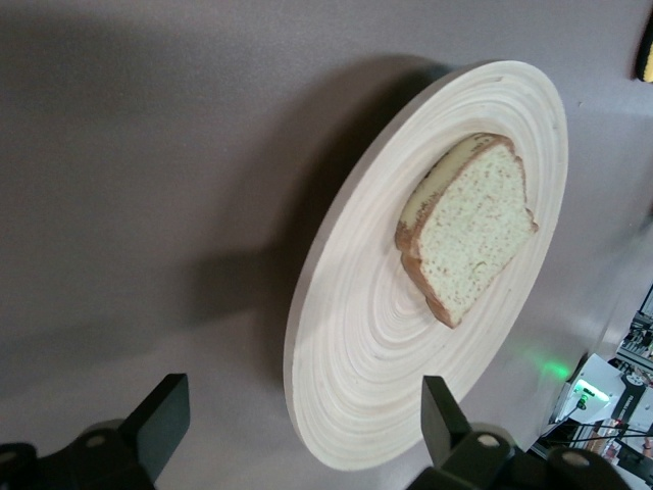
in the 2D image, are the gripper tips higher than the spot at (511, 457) Yes.
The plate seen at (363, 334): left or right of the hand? right
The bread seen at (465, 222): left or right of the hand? right
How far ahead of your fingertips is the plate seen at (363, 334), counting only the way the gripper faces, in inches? 4.4
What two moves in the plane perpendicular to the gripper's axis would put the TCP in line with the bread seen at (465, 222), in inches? right: 4.0, up: 2.8
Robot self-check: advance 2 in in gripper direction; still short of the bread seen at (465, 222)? Yes.
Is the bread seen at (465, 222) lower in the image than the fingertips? No.
